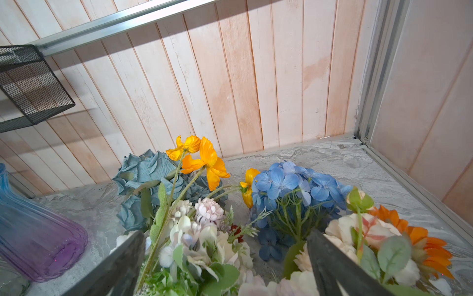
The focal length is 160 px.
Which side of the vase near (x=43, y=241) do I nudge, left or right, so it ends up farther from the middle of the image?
Right

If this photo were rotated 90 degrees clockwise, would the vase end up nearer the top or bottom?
Top

